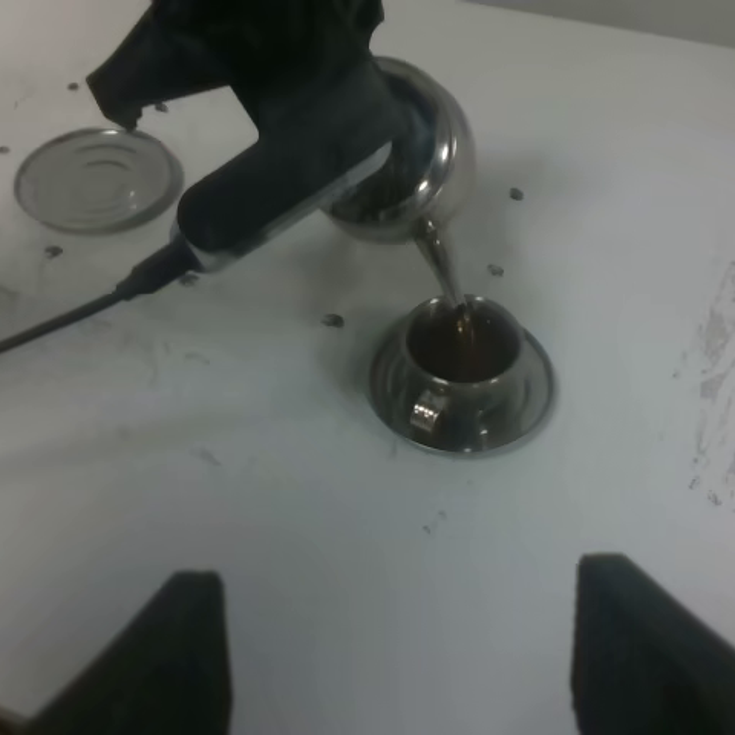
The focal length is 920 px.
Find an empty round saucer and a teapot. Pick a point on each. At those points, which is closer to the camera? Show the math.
Empty round saucer: at (97, 181), depth ≈ 57.0 cm
Teapot: at (426, 153), depth ≈ 35.7 cm
Compare the depths: 35.7 < 57.0
Closer: teapot
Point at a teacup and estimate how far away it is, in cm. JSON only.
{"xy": [460, 345], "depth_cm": 44.4}
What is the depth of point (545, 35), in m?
0.687
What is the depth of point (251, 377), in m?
0.472
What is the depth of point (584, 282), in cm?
51.5
